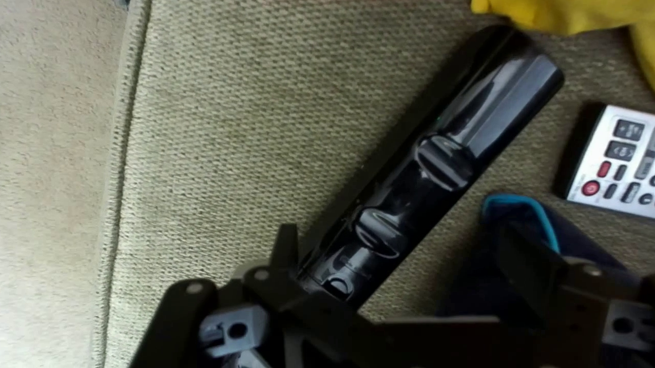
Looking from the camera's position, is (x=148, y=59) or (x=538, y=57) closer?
(x=538, y=57)

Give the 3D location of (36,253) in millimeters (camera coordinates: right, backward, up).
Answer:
(-560, -729, -134)

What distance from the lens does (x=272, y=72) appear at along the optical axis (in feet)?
0.596

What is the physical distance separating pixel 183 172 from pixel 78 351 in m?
0.851

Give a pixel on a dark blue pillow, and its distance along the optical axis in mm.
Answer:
(583,250), 181 mm

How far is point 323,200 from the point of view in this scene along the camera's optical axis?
7.92 inches

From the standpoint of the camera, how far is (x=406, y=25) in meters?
0.176

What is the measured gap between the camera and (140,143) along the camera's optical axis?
200mm

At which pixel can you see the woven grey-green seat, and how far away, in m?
[219,127], 0.190 m

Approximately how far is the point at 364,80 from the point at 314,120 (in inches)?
1.24

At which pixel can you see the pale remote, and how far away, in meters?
(615, 158), 0.188 meters

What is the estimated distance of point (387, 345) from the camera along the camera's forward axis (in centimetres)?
7.6

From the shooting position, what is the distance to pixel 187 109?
189 mm

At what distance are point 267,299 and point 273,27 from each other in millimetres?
127

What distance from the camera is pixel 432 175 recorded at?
178 mm

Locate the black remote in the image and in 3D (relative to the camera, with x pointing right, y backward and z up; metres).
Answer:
(432, 168), at (0.049, -0.177, 0.007)

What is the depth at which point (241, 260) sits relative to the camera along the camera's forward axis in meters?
0.212

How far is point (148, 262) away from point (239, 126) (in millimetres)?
98

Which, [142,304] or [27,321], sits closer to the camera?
[142,304]

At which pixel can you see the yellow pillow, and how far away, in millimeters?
(579, 17), 153 millimeters

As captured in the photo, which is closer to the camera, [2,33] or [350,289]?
[350,289]

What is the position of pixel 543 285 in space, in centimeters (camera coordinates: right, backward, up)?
(7.3, -12.6, -3.4)
